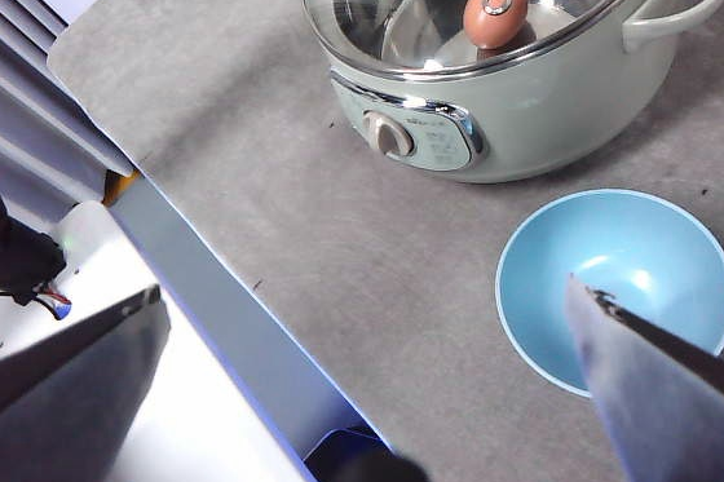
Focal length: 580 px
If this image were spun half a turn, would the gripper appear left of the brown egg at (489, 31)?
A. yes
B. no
B.
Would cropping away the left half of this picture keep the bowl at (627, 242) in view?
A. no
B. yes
B.
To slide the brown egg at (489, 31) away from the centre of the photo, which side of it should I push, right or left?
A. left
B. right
A.
